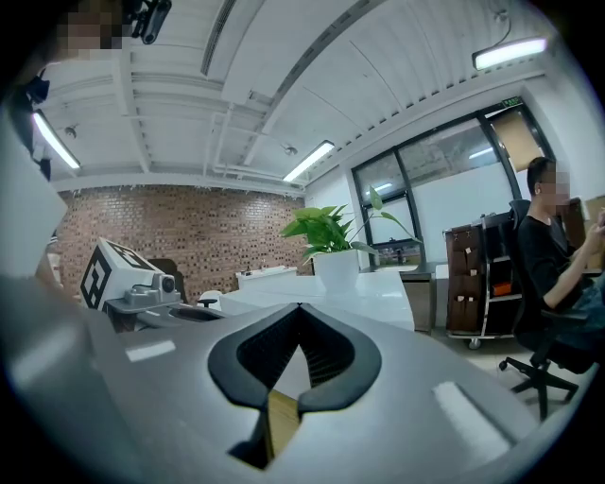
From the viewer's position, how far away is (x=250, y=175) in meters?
2.47

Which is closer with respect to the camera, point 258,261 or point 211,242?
point 211,242

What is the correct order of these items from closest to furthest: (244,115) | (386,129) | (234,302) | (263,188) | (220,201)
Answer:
(234,302) → (244,115) → (386,129) → (220,201) → (263,188)

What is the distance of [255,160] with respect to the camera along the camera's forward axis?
2406 mm

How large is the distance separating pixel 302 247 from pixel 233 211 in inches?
65.21

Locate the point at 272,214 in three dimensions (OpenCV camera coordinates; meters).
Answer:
(-0.623, -0.489, 2.996)

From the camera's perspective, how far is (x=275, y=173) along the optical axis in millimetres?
2736

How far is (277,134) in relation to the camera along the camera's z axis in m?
1.91

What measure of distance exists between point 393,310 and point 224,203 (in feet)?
9.38

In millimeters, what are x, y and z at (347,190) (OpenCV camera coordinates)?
(862, -880, 2564)

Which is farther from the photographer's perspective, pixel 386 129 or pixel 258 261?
pixel 258 261

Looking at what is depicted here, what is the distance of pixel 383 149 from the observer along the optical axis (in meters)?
2.11

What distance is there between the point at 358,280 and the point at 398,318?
0.21 m

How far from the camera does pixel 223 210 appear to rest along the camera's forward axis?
241.7 cm

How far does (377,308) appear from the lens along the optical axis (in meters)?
0.18

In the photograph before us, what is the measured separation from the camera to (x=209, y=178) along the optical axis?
88.18 inches

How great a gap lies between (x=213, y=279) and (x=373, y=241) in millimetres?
2939

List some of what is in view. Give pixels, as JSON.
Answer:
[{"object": "plant", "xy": [331, 233]}]
